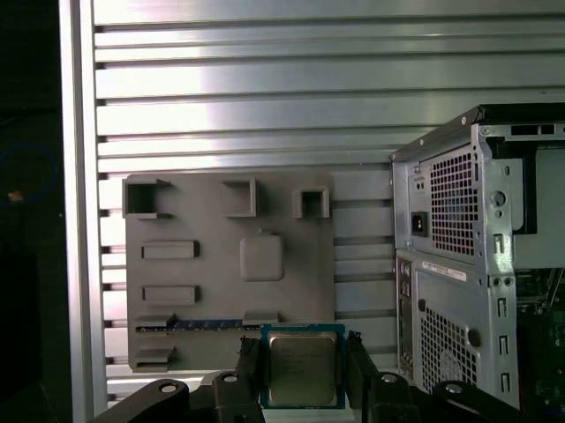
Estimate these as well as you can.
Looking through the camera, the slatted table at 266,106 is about 37.3 centimeters away.
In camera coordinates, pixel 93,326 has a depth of 37.1 centimeters.
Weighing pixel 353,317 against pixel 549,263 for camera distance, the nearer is pixel 549,263.
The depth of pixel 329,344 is 14.7 centimeters.
